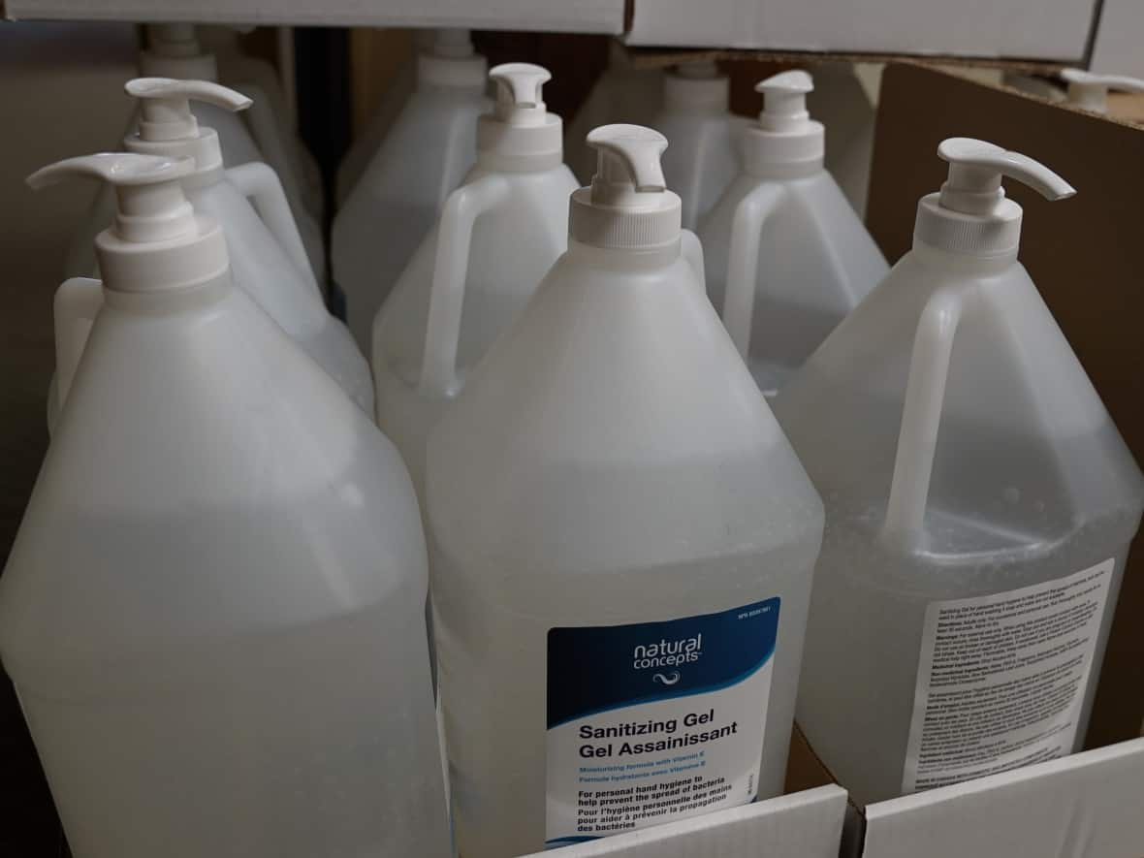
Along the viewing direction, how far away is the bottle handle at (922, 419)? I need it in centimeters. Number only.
67.4

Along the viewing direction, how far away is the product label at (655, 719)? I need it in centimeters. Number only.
66.7

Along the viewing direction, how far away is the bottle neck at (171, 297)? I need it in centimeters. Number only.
58.5

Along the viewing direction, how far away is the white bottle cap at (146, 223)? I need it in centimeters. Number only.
58.4

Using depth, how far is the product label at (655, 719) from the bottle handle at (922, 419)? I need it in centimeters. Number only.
16.4

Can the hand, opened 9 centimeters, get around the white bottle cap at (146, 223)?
Yes

